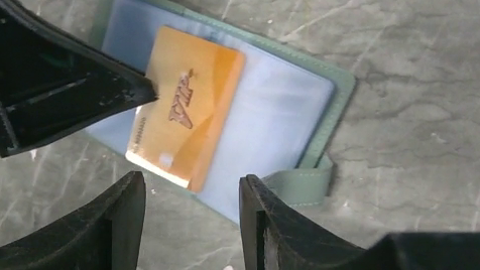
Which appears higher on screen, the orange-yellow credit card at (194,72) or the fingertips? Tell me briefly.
The orange-yellow credit card at (194,72) is higher in the picture.

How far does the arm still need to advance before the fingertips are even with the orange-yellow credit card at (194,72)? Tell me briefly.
Estimated 86 millimeters.

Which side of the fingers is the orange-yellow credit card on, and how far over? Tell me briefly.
Estimate: 5 millimeters to the left.

